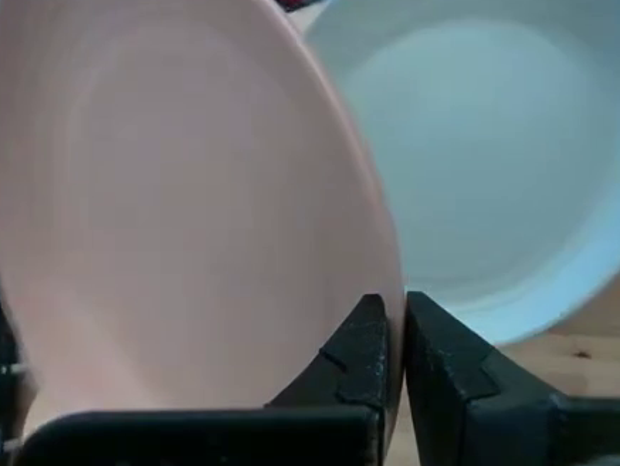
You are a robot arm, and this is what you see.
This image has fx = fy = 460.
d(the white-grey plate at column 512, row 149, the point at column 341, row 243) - 140 millimeters.
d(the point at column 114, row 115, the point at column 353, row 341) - 117 millimeters.
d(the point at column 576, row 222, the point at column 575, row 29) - 90 millimeters.
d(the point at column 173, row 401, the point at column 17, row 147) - 108 millimeters.
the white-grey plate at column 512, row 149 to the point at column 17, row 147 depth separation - 37 millimeters.
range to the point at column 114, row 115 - 153 millimeters.
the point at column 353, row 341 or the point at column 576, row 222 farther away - The point at column 576, row 222.
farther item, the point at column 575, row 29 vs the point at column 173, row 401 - The point at column 575, row 29.
